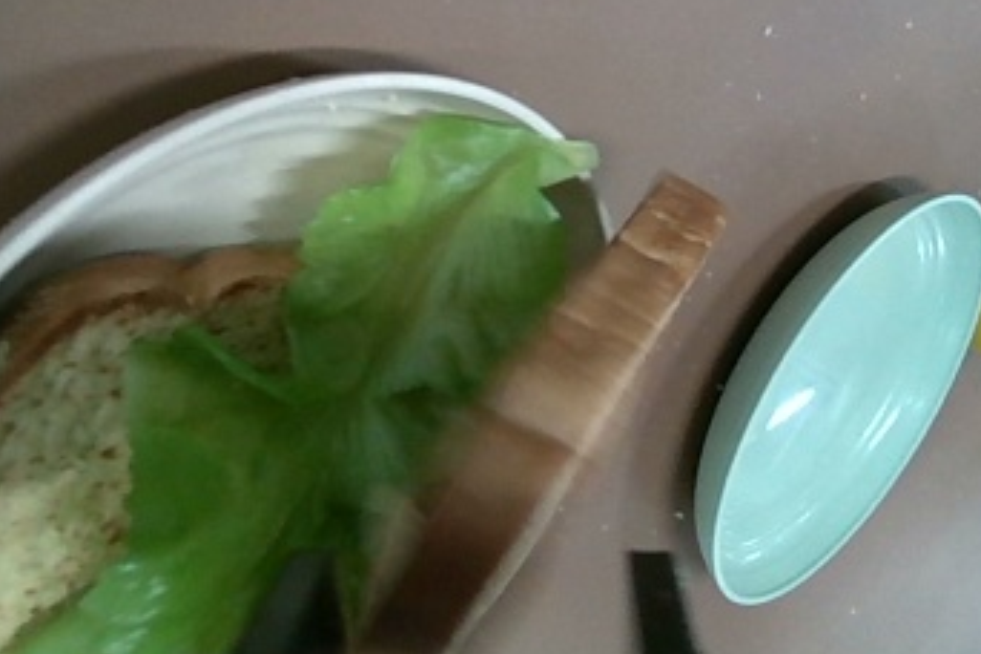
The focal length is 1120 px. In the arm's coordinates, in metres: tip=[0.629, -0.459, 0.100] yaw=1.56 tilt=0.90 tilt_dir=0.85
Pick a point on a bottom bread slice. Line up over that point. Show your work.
Bottom bread slice: at (12, 451)
Spot straight below the gripper: (467, 595)
Offset right in the picture ≈ -0.036 m
Offset up in the picture ≈ -0.009 m (measured parallel to the ground, though from here the point appears above the landing spot)
Picture right, in the arm's axes = (cos(yaw), sin(yaw)) = (cos(1.56), sin(1.56)) = (0.011, 1.000)
Picture up, in the arm's axes = (-sin(yaw), cos(yaw)) = (-1.000, 0.011)
Move = offset right * picture right + offset up * picture up = -0.036 * (0.011, 1.000) + (-0.009) * (-1.000, 0.011) = (0.009, -0.036) m
New position = tip + move = (0.629, -0.459) + (0.009, -0.036) = (0.638, -0.495) m
Distance to move = sqrt(0.009^2 + (-0.036)^2) = 0.037 m
Already lined up (within 0.02 m)? 0.037 >= 0.02, so no
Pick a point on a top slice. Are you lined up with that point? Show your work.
Top slice: at (546, 411)
Spot straight below the gripper: (467, 595)
Offset right in the picture ≈ 0.022 m
Offset up in the picture ≈ 0.019 m
Picture right, in the arm's axes = (cos(yaw), sin(yaw)) = (cos(1.56), sin(1.56)) = (0.011, 1.000)
Picture up, in the arm's axes = (-sin(yaw), cos(yaw)) = (-1.000, 0.011)
Move = offset right * picture right + offset up * picture up = 0.022 * (0.011, 1.000) + 0.019 * (-1.000, 0.011) = (-0.019, 0.022) m
New position = tip + move = (0.629, -0.459) + (-0.019, 0.022) = (0.610, -0.437) m
Distance to move = sqrt((-0.019)^2 + 0.022^2) = 0.029 m
Lined up (within 0.02 m)? 0.029 >= 0.02, so no
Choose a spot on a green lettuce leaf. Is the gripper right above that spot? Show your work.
Green lettuce leaf: at (342, 348)
Spot straight below the gripper: (467, 595)
Offset right in the picture ≈ 0.028 m (measured parallel to the ground, though from here the point appears left of the landing spot)
Offset up in the picture ≈ -0.020 m (measured parallel to the ground, though from here the point appears above the landing spot)
Picture right, in the arm's axes = (cos(yaw), sin(yaw)) = (cos(1.56), sin(1.56)) = (0.011, 1.000)
Picture up, in the arm's axes = (-sin(yaw), cos(yaw)) = (-1.000, 0.011)
Move = offset right * picture right + offset up * picture up = 0.028 * (0.011, 1.000) + (-0.020) * (-1.000, 0.011) = (0.020, 0.028) m
New position = tip + move = (0.629, -0.459) + (0.020, 0.028) = (0.649, -0.431) m
Distance to move = sqrt(0.020^2 + 0.028^2) = 0.034 m
Lined up (within 0.02 m)? 0.034 >= 0.02, so no
